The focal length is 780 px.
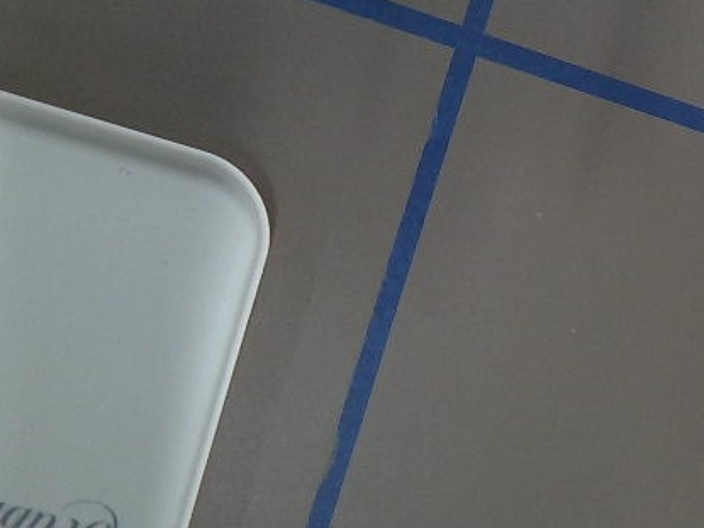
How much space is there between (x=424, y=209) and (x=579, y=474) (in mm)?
144

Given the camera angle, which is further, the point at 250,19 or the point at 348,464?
the point at 348,464

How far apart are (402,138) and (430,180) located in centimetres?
2.2

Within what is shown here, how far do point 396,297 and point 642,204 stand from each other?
119 mm

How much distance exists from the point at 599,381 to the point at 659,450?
0.150 feet

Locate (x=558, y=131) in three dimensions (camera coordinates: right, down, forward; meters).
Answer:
(0.092, -0.059, 0.340)

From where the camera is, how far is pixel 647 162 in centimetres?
34.2

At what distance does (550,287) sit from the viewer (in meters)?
0.35

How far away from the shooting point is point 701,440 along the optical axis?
359 mm

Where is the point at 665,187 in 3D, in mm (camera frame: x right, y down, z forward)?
(142, -35, 344)

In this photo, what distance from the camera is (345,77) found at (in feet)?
1.10

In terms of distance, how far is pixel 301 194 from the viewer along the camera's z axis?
0.34 metres

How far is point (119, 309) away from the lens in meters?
0.34

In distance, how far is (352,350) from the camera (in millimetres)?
350

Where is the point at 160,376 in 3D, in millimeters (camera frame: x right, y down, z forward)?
(-82, 48, 345)

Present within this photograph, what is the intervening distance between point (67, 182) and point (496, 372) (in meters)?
0.20

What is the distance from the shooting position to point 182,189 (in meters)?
0.34

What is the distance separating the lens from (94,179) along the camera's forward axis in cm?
33.5

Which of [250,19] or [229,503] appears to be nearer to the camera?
[250,19]

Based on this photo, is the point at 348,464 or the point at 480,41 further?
the point at 348,464

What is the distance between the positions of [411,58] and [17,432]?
23.1cm
